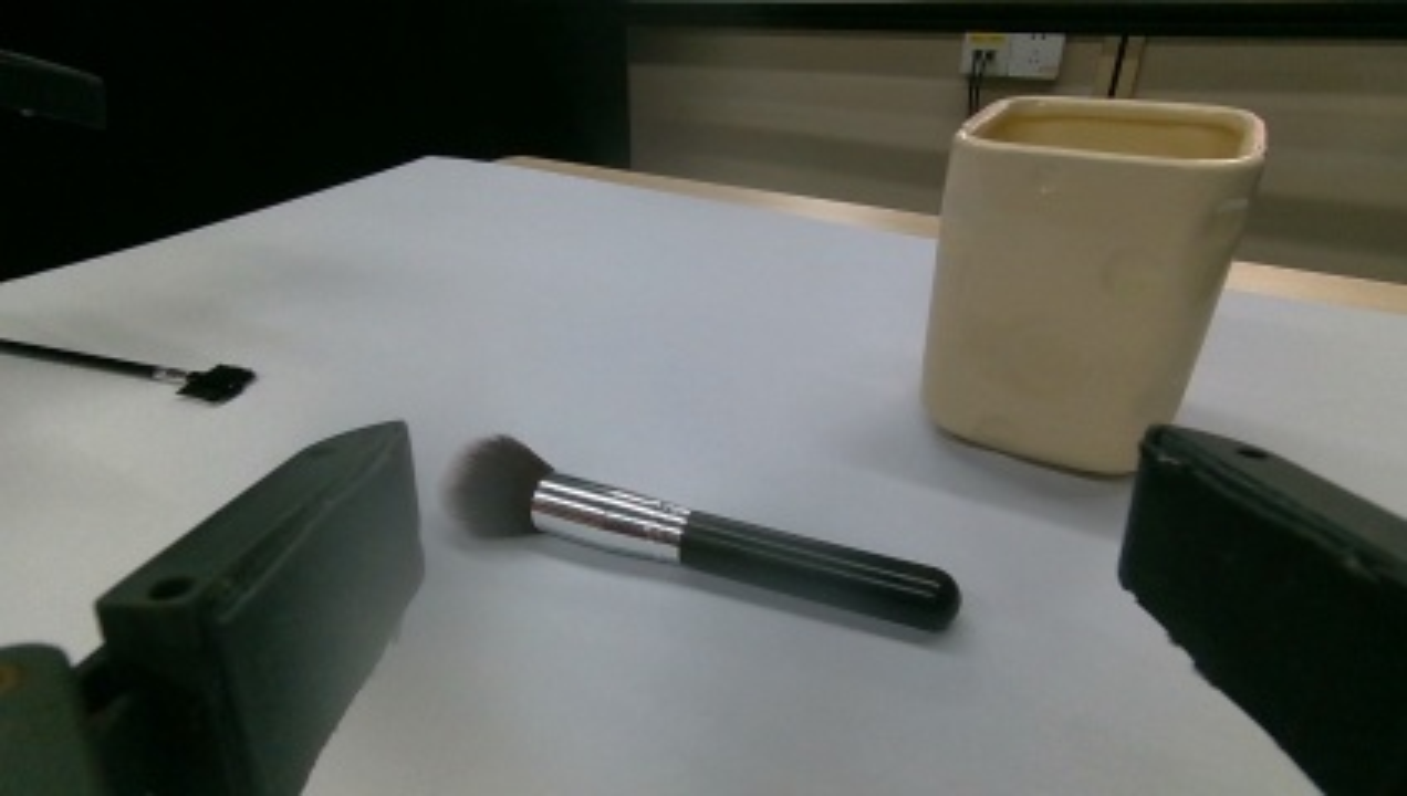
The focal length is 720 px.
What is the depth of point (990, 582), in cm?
21.1
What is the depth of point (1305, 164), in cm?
120.0
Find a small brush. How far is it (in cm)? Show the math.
Location: (509, 495)
Edges: (454, 476), (953, 584)
Size in the image = √((953 − 454)² + (584 − 476)²) = 511 px
Real size ≈ 15.4 cm
Distance from the camera = focal length × real size ÷ size in the image = 720 × 15.4 ÷ 511 = 21.7 cm
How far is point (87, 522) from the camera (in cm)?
25.5
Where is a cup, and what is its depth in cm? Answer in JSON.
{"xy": [1100, 187], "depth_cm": 19.8}
